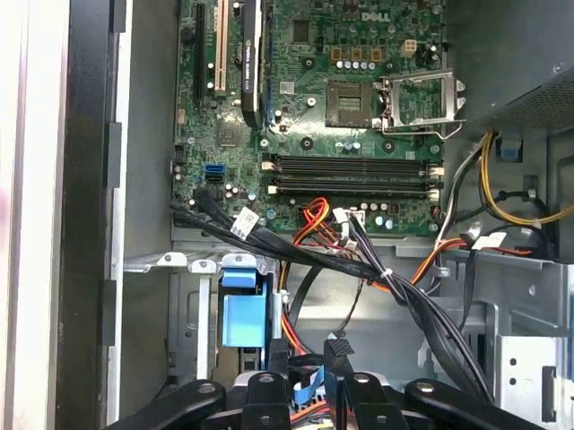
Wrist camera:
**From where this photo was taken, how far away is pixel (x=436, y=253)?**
12.0 inches

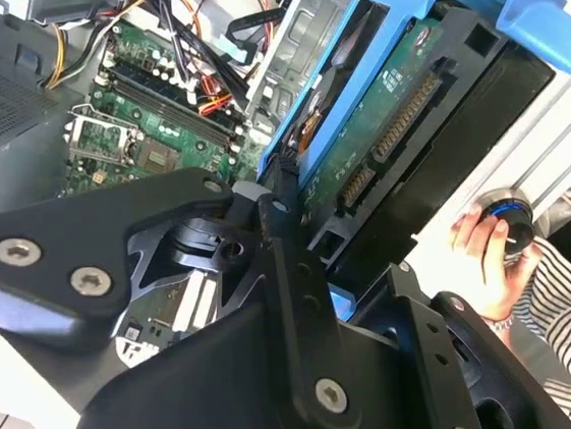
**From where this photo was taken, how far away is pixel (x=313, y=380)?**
2.5 inches

